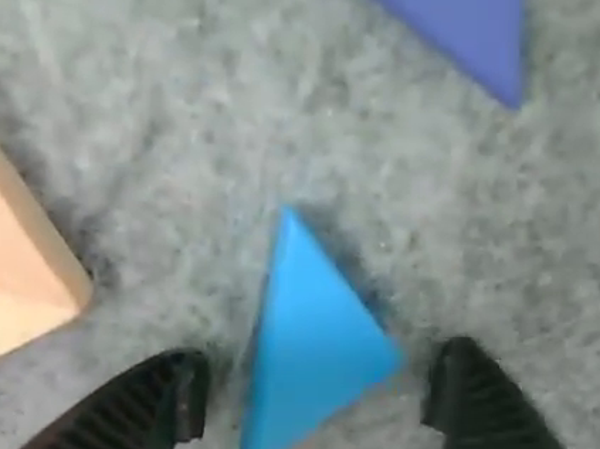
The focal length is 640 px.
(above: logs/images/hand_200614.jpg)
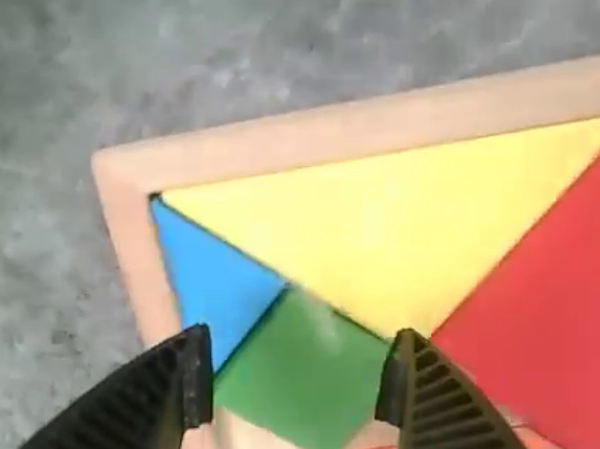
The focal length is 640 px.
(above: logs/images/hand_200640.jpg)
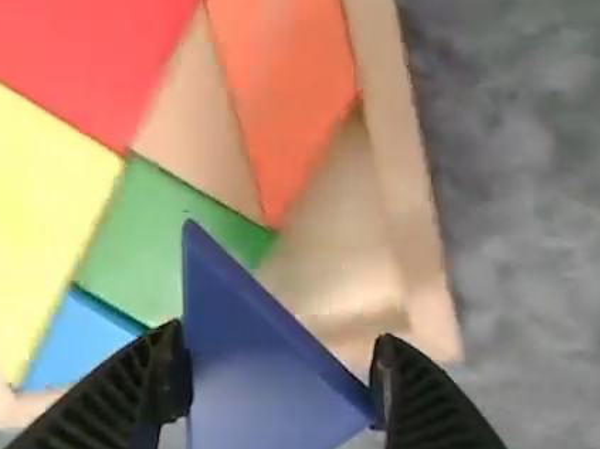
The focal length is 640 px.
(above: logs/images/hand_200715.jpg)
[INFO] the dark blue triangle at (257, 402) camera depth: 121 mm
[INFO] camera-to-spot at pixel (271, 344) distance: 117 mm
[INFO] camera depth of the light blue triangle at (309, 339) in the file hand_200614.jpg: 103 mm
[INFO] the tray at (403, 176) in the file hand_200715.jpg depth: 135 mm
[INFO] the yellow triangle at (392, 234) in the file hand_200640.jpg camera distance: 141 mm
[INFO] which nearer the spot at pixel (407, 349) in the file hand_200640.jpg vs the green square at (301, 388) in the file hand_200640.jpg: The spot at pixel (407, 349) in the file hand_200640.jpg
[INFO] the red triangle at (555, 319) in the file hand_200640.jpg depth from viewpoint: 152 mm
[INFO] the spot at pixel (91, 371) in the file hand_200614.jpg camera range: 109 mm
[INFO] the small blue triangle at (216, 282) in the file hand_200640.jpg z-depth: 142 mm
